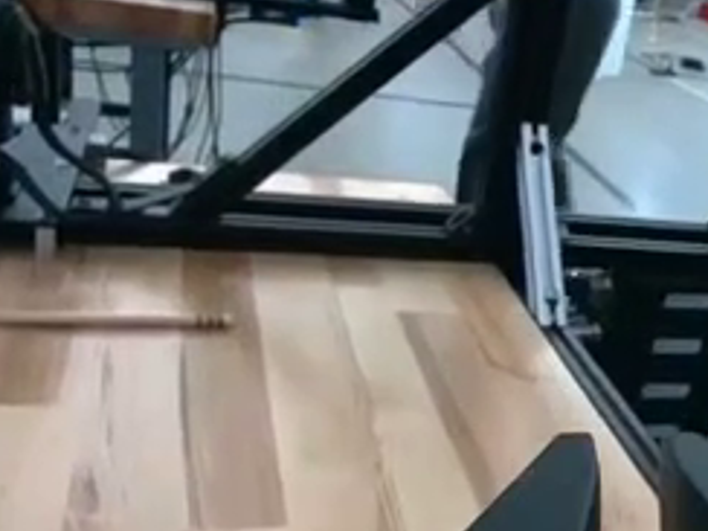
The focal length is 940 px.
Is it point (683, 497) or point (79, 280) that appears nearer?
point (683, 497)

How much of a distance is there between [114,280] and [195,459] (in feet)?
0.677

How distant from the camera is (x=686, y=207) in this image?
328.3 centimetres

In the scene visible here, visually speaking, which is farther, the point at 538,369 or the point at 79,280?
the point at 79,280

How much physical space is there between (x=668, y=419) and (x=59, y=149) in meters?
0.522

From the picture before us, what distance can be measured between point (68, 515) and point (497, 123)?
0.404 meters

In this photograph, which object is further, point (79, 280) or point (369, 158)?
point (369, 158)

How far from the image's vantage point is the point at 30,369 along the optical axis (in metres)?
0.523

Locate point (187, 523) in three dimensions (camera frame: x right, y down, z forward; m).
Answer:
(-0.068, 0.109, 0.414)

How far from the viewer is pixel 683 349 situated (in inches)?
30.12

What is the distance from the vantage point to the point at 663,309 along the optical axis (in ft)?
2.465

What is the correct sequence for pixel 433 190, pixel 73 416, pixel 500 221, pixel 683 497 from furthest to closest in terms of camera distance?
pixel 433 190 > pixel 500 221 > pixel 73 416 > pixel 683 497

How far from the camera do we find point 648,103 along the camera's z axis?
15.309 ft

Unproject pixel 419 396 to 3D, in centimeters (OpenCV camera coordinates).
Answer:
(3.7, 7.3, 52.8)

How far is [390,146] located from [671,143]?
4.637ft

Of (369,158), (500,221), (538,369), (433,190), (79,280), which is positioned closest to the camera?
(538,369)

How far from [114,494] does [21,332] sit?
161mm

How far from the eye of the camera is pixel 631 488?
0.457 m

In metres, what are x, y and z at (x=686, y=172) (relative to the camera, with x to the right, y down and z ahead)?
(1.338, -0.383, 3.656)

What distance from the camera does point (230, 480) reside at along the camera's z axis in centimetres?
44.5

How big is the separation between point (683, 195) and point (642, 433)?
10.183ft

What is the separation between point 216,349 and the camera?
0.559 m

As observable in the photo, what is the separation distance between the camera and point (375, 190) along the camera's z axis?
0.819 meters
